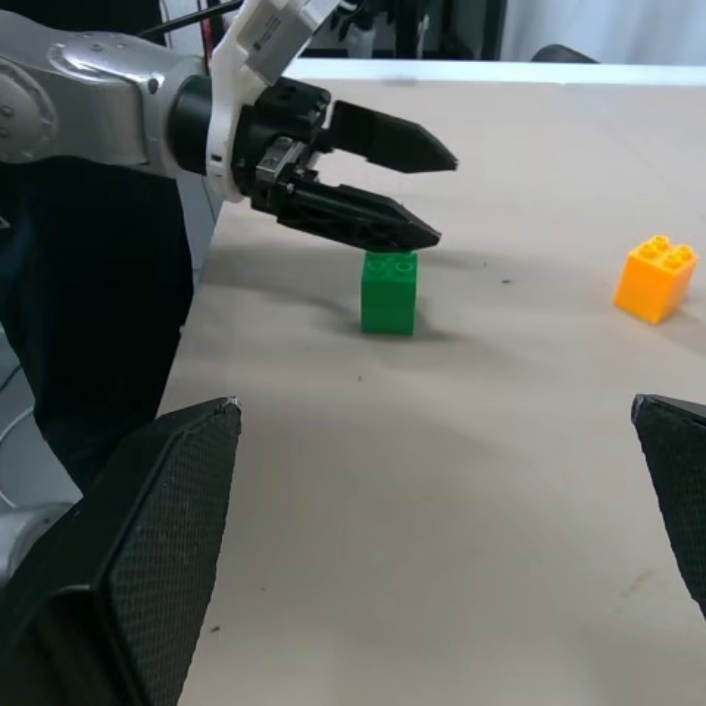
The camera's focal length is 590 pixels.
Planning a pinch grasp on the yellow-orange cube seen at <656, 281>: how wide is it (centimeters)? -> 4.3
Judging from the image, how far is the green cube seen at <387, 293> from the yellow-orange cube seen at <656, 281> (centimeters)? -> 15.7
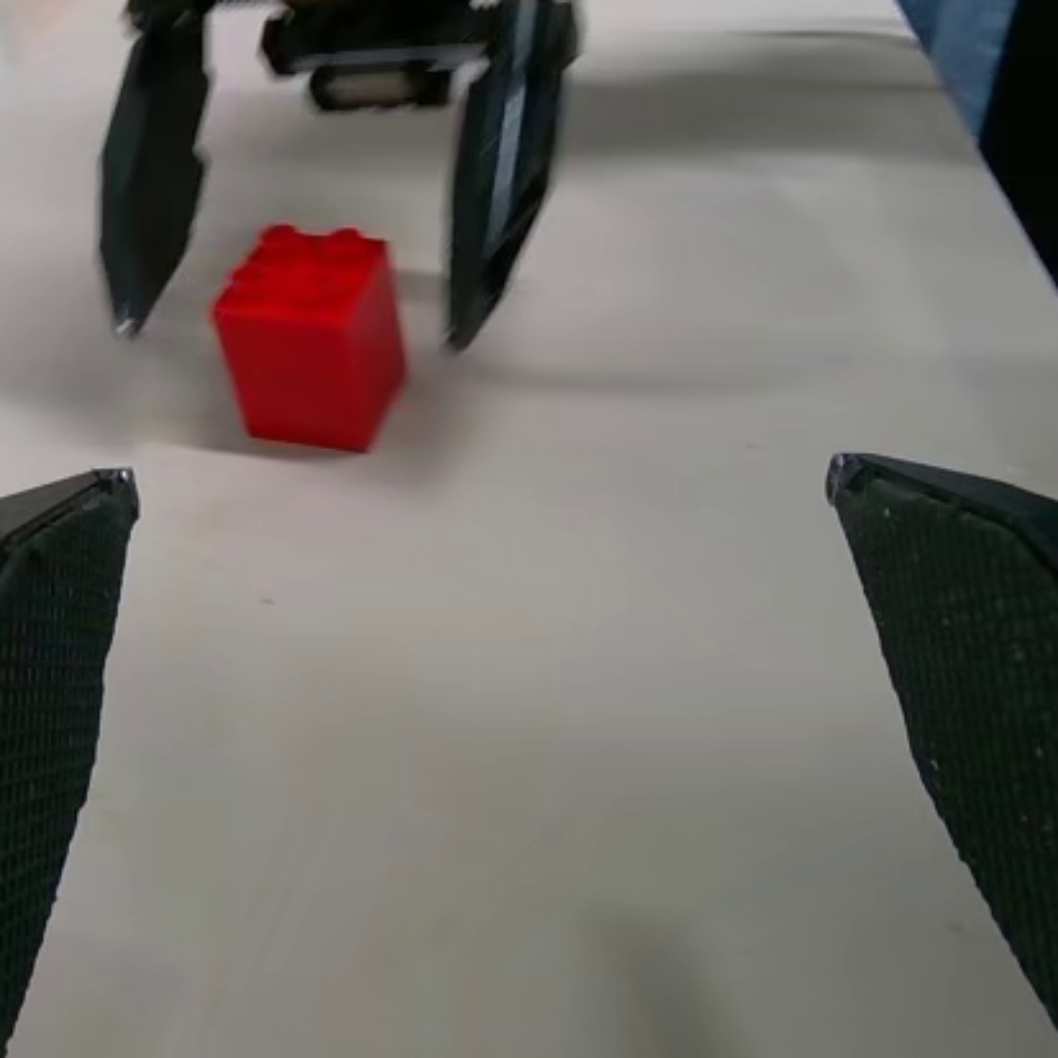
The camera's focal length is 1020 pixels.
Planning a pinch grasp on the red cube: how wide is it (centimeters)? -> 4.3
